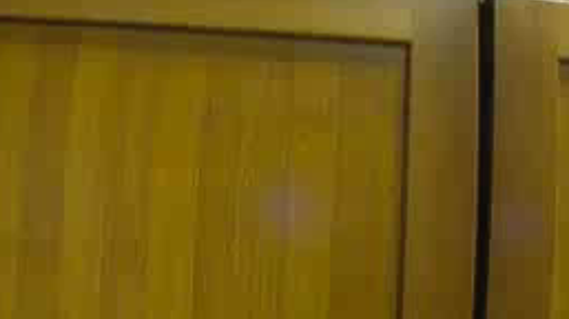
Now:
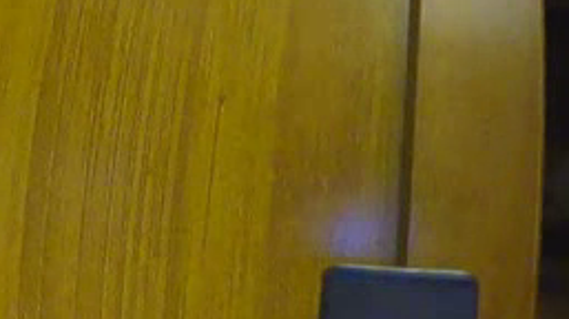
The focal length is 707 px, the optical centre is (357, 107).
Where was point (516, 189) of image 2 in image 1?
[461, 293]
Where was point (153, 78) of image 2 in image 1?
[261, 242]
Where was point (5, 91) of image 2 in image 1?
[172, 251]
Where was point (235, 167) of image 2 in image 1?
[310, 288]
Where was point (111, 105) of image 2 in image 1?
[238, 257]
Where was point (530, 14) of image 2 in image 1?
[471, 195]
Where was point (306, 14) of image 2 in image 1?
[344, 202]
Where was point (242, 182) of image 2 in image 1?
[314, 296]
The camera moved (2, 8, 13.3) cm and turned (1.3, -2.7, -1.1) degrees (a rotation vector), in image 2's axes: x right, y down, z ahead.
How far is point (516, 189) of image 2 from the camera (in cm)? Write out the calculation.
Match in image 1: (461, 293)
Lens distortion: too large to triangulate
Depth by eye ≈ 16.8 cm
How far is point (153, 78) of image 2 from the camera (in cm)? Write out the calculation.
Match in image 1: (261, 242)
Lens distortion: too large to triangulate
Depth by eye ≈ 16.6 cm
